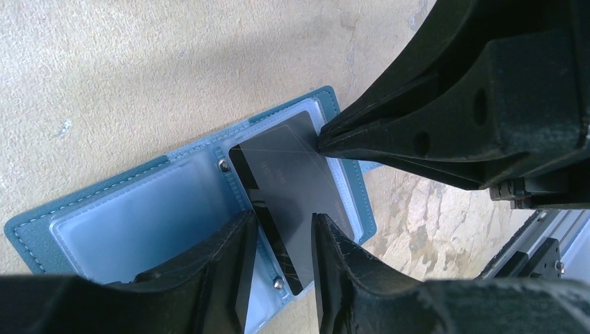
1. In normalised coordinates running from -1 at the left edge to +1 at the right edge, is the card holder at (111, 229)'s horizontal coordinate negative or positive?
Negative
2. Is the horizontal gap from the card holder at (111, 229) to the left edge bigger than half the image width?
No
